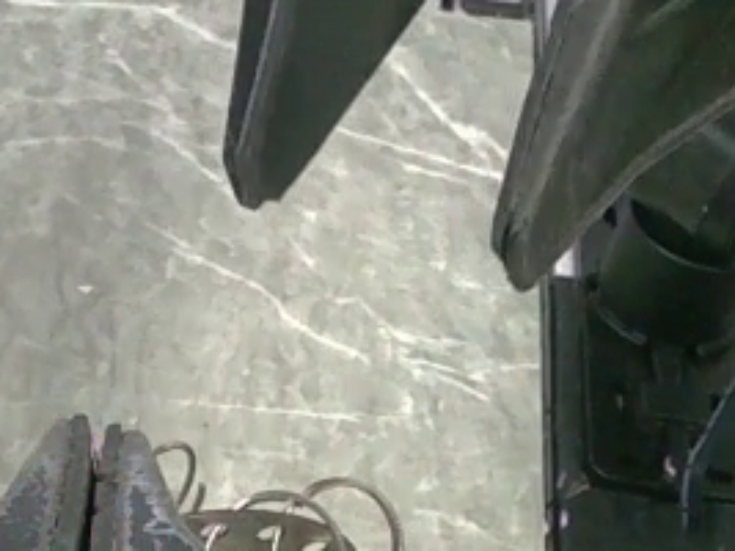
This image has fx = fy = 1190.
[request] Need depth of the surface at x=293, y=75 from the camera. Report lengths in inches. A rough figure will do. Tell me briefly.
[reply] Roughly 7 inches from the viewpoint.
[request] Need depth of the surface at x=279, y=238 from the camera. Report lengths in inches. A rough figure will do. Tell me briefly.
[reply] Roughly 23 inches from the viewpoint.
[request] Need depth of the surface at x=136, y=376 from the camera. Report lengths in inches. A rough figure will do. Tell me briefly.
[reply] Roughly 20 inches from the viewpoint.
[request] Need depth of the surface at x=452, y=61 from the camera. Report lengths in inches. A rough figure will do. Tell me briefly.
[reply] Roughly 28 inches from the viewpoint.
[request] Need depth of the surface at x=397, y=263 from the camera. Report lengths in inches. A rough figure will do. Tell me briefly.
[reply] Roughly 23 inches from the viewpoint.
[request] Need depth of the surface at x=378, y=342 from the camera. Report lengths in inches. A rough figure will do. Tell me briefly.
[reply] Roughly 22 inches from the viewpoint.
[request] camera to the surface at x=626, y=400 distance pls
Report lengths in inches. A rough figure will do. Answer in a sentence.
[reply] That's 21 inches.
